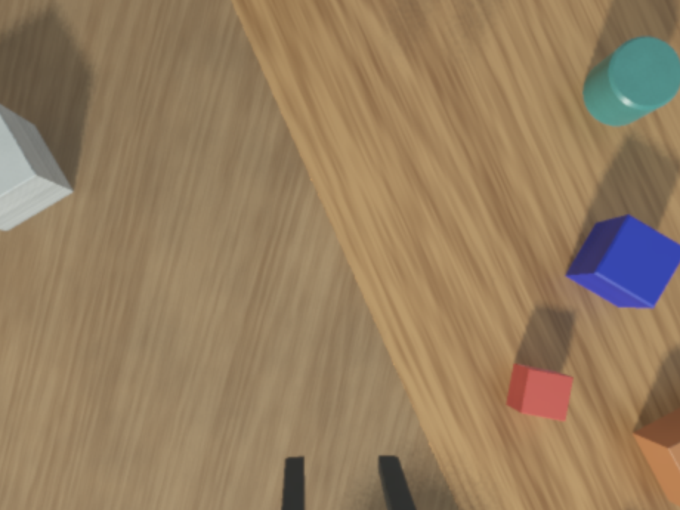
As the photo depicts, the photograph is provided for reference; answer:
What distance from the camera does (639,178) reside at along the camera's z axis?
26.7 cm

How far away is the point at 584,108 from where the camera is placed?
0.881ft

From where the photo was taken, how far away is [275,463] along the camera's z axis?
0.826 ft

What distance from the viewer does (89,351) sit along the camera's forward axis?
0.825 feet

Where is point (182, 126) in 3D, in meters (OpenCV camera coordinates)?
(-0.073, -0.059, 0.261)

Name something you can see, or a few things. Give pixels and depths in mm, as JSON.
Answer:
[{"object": "cube", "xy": [540, 392], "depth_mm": 239}, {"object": "block", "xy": [626, 262], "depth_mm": 235}]

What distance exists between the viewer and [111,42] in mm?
263

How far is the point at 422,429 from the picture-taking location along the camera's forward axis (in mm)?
256

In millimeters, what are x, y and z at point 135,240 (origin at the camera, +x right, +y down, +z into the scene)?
(-95, -7, 256)

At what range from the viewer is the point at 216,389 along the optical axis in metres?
0.25

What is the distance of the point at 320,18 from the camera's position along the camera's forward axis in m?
0.27

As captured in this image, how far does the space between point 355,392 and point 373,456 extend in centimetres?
3.0
